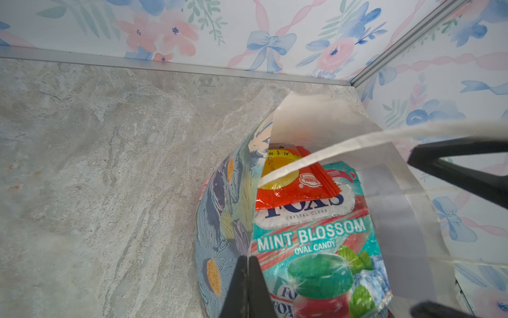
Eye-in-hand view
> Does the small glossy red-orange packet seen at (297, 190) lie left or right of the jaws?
Right
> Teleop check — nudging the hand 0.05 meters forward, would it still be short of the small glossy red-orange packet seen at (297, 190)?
Yes
